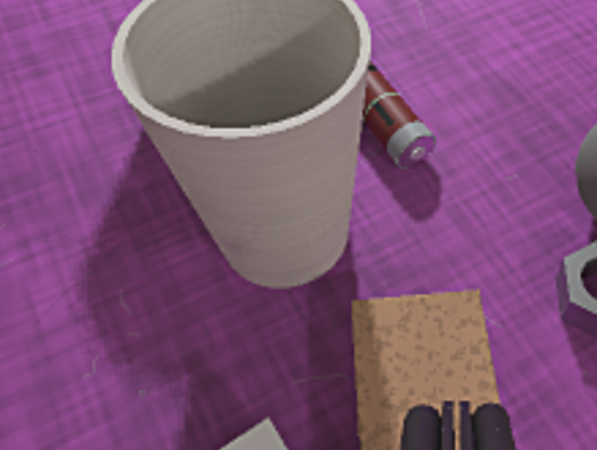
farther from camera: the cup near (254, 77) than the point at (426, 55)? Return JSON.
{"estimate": false}

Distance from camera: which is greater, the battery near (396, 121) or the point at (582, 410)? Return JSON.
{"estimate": "battery near (396, 121)"}

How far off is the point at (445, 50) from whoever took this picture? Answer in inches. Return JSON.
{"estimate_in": 13.5}

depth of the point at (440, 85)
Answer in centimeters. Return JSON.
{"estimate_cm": 32.8}

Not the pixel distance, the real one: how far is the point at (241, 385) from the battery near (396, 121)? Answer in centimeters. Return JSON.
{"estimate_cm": 12.6}

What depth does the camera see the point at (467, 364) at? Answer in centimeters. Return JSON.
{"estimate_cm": 22.7}

